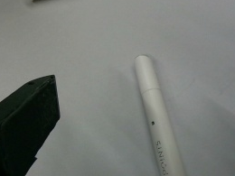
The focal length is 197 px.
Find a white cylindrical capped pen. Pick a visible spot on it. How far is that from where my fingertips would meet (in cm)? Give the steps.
Where the fingertips would meet: pixel (150, 79), depth ≈ 11.2 cm
White cylindrical capped pen: pixel (156, 117), depth ≈ 11.1 cm
Forward = object depth − fingertip depth = 11.1 − 11.2 = -0.1 cm
Right of the fingertips ≈ 0.3 cm
Down from the fingertips ≈ 2.2 cm
Straight-line distance = √(forward² + right² + down²) = √((-0.1)² + 0.3² + 2.2²) = 2.2 cm
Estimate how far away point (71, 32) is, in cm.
17.0
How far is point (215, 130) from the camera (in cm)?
11.4
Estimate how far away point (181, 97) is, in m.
0.13
